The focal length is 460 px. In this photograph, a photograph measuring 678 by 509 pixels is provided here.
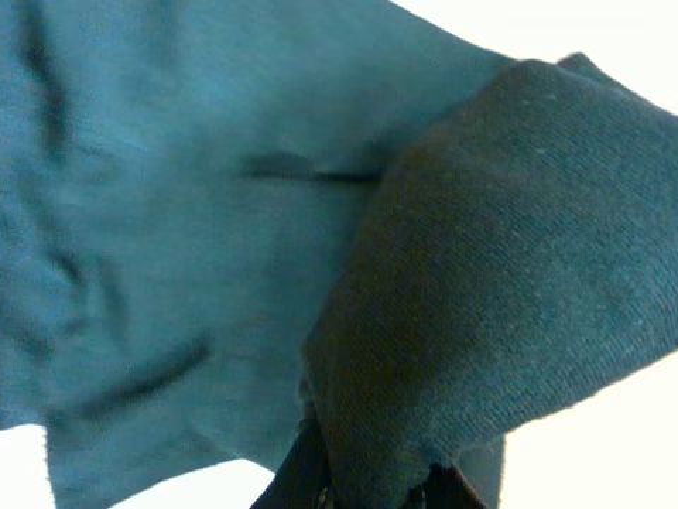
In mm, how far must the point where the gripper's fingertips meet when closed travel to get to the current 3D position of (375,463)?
22

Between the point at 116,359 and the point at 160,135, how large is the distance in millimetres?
100

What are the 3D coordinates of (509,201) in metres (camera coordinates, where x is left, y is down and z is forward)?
(-0.042, -0.013, 0.110)

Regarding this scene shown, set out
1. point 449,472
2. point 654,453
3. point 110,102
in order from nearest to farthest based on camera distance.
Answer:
point 449,472, point 110,102, point 654,453

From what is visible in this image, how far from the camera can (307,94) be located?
198 mm

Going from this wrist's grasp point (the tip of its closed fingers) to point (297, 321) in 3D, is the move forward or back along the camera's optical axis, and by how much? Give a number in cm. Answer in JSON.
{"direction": "forward", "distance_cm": 10.6}

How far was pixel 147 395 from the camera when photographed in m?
0.209

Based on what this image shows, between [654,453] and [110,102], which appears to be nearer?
[110,102]

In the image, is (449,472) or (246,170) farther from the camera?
(246,170)

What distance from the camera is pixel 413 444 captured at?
7.0 centimetres

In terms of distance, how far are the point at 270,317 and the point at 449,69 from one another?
0.436 feet

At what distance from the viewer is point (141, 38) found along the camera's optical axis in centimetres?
19.2

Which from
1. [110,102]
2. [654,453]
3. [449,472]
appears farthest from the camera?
[654,453]

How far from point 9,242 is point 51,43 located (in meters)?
0.083

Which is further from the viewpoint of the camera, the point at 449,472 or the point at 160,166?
the point at 160,166

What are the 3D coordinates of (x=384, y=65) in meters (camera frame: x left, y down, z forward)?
(-0.020, -0.081, 0.195)

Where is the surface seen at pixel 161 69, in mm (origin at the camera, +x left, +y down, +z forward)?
(73, -77, 194)

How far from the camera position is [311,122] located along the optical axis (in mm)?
198

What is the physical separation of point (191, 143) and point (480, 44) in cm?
13.5

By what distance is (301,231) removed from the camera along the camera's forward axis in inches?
7.94

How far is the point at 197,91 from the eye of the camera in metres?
0.196

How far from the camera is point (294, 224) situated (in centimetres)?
20.3

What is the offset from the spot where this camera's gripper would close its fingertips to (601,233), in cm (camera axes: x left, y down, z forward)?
(-5.3, -3.9, 0.4)

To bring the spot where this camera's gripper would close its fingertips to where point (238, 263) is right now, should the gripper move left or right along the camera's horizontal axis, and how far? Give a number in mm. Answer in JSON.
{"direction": "left", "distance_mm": 50}

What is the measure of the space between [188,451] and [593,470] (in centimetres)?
21.0

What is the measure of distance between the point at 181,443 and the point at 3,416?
7.7 centimetres

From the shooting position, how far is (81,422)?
0.691ft
